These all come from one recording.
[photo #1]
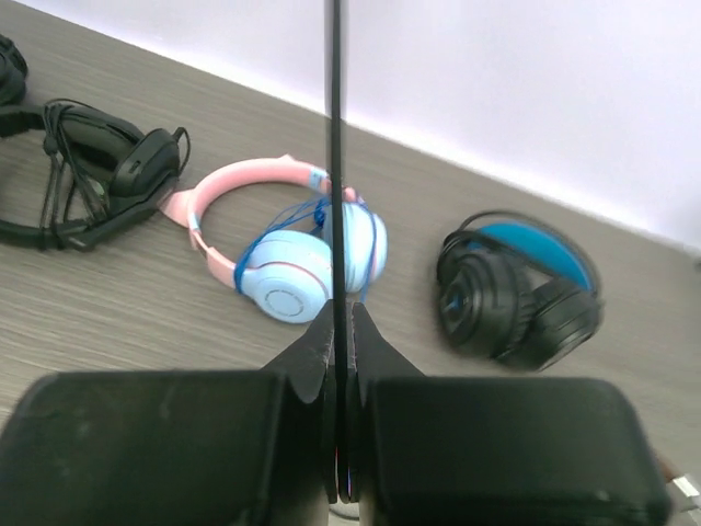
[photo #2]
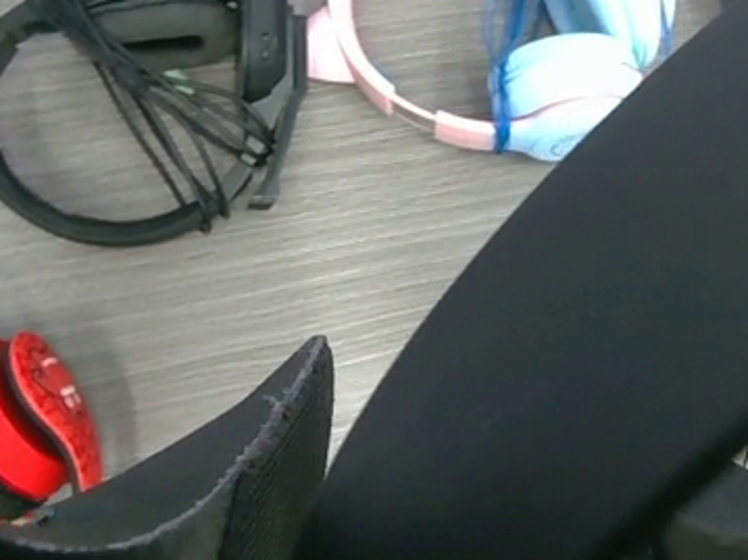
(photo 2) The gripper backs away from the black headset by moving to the right.
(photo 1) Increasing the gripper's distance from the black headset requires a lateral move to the right.
